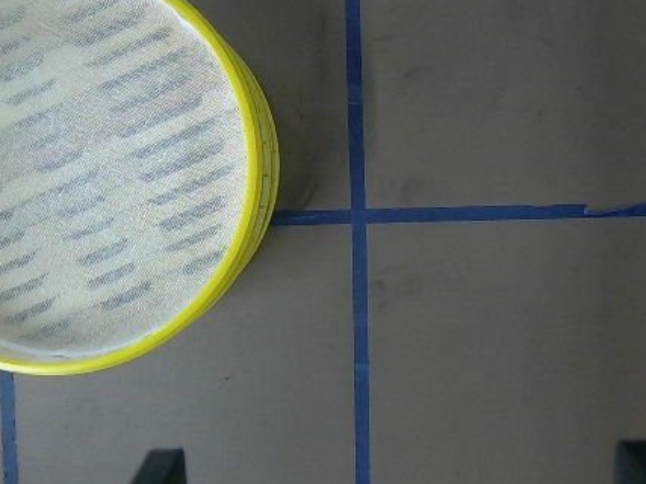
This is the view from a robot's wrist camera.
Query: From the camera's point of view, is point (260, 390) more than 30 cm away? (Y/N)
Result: Y.
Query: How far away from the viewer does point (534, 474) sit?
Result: Roughly 49.0 cm.
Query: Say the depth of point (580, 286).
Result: Roughly 47.5 cm.
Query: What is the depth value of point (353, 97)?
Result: Roughly 46.6 cm.
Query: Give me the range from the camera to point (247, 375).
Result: Roughly 49.0 cm.
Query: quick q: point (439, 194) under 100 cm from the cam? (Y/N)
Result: Y.
